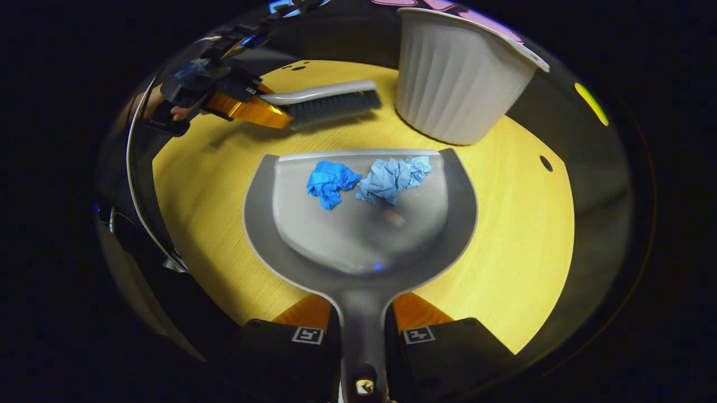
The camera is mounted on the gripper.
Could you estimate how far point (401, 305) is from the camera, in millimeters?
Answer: 100
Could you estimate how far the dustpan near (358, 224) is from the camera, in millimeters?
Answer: 166
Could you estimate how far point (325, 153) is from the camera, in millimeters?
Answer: 179
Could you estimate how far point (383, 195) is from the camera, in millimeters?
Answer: 171
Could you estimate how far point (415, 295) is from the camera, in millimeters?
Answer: 111
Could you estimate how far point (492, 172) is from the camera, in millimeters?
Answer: 227
